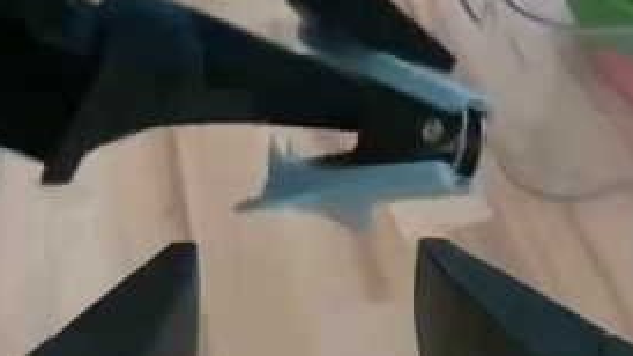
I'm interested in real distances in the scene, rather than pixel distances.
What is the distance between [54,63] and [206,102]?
0.031m

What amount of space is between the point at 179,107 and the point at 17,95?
0.101 ft

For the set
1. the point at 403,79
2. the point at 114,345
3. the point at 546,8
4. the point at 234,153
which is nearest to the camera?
the point at 114,345

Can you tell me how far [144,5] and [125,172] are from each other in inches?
9.84

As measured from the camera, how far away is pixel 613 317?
0.306 m

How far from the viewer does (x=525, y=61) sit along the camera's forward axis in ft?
1.314

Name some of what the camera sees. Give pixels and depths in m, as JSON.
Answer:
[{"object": "remover", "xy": [375, 162], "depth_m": 0.150}]

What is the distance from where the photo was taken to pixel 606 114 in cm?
37.1

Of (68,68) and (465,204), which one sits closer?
(68,68)

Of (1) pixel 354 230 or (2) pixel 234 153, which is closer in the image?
(1) pixel 354 230

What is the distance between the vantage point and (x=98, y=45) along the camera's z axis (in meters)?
0.128

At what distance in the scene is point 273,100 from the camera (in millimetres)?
149

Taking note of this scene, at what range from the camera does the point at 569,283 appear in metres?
0.317

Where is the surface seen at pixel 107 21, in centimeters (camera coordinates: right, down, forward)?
(-3.8, -2.8, 13.1)

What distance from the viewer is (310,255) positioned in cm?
33.8

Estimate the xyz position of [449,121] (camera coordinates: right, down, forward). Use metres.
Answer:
(0.024, -0.011, 0.140)

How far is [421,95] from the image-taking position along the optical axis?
0.473 feet

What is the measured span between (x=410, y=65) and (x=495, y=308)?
7.5cm
